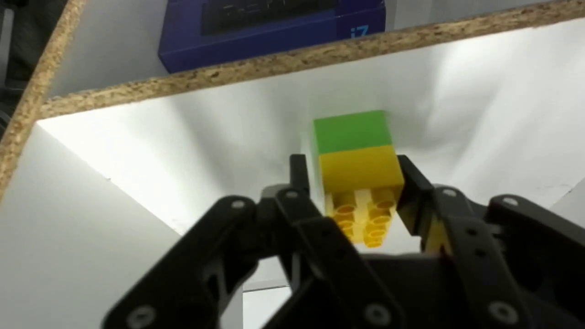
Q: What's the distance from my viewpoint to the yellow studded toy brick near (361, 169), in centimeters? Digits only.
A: 14.5
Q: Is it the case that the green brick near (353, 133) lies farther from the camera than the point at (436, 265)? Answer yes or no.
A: yes
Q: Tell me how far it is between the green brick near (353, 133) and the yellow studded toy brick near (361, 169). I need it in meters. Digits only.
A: 0.018
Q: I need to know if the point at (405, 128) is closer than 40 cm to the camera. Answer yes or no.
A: yes
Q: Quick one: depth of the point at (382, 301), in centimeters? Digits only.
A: 7.3
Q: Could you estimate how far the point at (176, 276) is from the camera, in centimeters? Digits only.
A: 8.7
